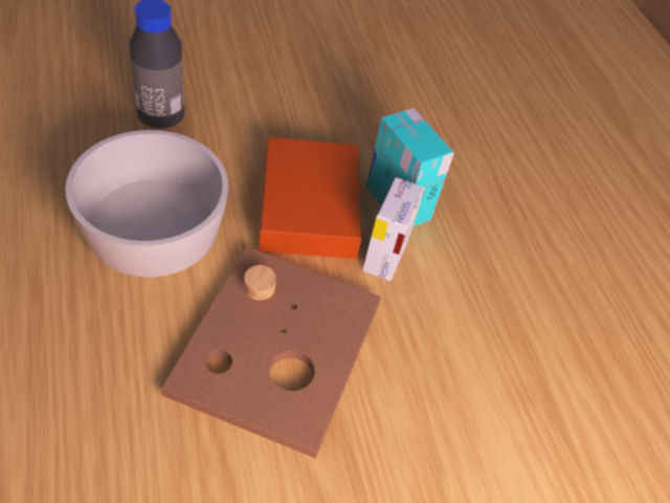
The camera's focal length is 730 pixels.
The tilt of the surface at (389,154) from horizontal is 90 deg.
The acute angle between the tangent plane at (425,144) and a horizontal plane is 0 deg.
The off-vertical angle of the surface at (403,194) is 90 deg.
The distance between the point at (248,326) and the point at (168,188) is 16.3 cm.
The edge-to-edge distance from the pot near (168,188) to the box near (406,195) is 12.0 cm.
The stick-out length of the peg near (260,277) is 1.2 cm.
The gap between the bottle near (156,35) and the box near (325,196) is 9.4 cm.
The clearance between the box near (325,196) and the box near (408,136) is 1.1 cm.
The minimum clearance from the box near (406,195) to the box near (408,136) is 1.0 cm.
